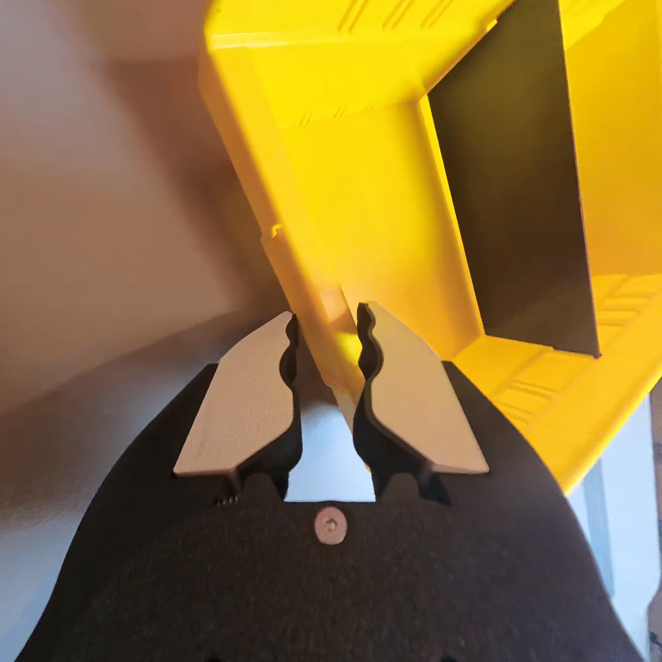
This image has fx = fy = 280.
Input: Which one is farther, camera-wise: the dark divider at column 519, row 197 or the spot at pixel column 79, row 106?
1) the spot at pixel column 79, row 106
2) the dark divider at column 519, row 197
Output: 2) the dark divider at column 519, row 197
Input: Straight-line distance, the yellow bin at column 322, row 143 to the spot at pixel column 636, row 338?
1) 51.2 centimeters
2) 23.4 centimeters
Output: 2) 23.4 centimeters
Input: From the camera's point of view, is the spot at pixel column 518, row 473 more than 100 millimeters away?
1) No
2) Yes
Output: 1) No
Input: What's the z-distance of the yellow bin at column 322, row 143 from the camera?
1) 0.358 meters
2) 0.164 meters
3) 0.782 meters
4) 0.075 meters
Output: 2) 0.164 meters
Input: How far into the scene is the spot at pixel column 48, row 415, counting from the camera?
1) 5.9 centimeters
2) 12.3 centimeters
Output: 2) 12.3 centimeters
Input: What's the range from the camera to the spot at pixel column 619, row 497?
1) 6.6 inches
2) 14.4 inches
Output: 2) 14.4 inches
